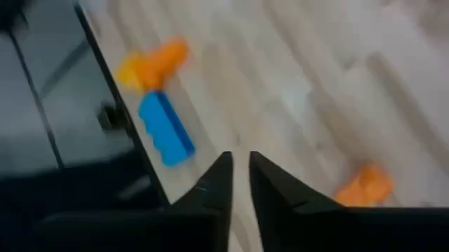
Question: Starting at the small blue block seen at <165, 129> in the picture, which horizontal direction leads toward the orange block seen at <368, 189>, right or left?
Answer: Right.

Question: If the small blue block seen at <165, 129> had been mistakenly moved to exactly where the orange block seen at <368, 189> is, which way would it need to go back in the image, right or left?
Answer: Left.

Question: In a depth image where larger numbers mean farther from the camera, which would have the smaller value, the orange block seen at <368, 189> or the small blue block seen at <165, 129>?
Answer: The orange block.

